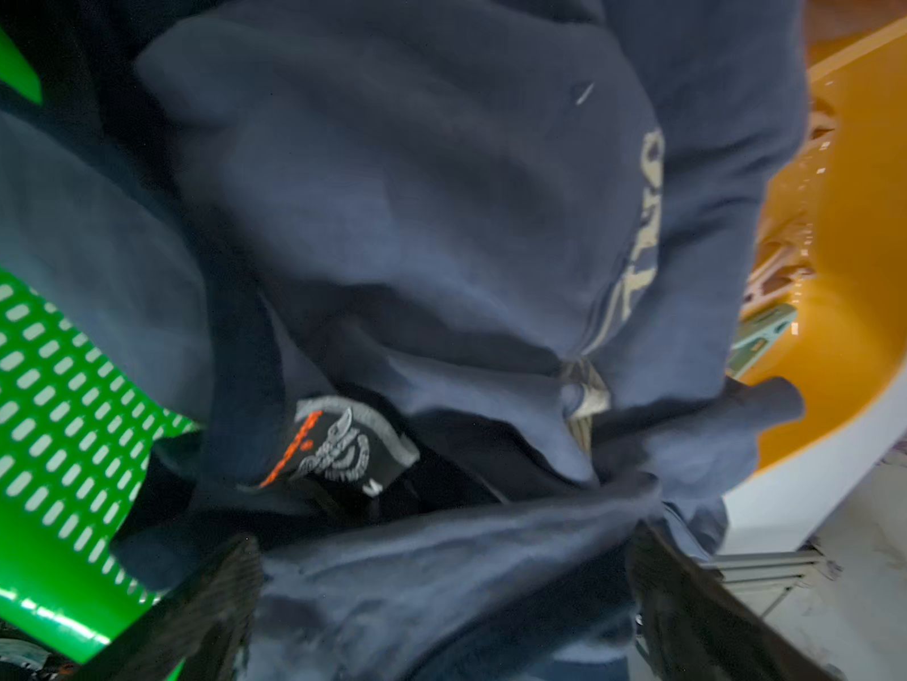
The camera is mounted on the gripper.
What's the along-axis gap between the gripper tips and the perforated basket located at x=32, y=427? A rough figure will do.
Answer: around 4 centimeters
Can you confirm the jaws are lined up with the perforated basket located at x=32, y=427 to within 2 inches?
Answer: no
